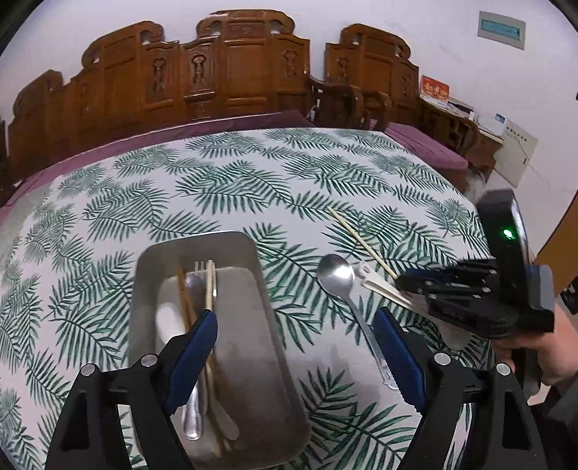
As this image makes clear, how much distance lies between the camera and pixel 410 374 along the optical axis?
69 millimetres

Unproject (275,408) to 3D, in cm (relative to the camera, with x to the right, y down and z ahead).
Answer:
(-1.3, 14.4, 16.0)

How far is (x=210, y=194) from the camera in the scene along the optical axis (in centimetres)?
38.0

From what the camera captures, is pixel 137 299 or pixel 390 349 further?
pixel 137 299

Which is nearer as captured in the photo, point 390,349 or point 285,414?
point 390,349

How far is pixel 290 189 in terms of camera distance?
40.0 centimetres

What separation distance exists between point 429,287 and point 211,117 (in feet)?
4.095

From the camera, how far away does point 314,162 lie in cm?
48.7

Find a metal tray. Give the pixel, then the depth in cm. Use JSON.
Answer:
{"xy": [270, 326], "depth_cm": 21.9}

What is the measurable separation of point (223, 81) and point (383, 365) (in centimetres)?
132.6

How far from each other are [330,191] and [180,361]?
0.370 m

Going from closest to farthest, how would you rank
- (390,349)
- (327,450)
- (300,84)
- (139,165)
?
(390,349) → (327,450) → (139,165) → (300,84)

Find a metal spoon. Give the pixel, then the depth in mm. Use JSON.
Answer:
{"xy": [337, 276], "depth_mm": 252}

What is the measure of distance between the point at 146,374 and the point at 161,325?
153mm

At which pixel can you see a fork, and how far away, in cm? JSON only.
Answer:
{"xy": [202, 267], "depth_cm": 25.0}

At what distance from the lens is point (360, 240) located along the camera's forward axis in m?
0.313

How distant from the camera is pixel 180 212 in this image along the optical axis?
34.3 cm

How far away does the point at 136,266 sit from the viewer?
0.632 feet

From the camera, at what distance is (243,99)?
3.606ft

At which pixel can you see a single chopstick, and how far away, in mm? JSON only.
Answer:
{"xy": [358, 239], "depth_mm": 315}

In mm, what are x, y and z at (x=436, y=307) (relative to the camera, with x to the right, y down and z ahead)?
(131, 62, 173)
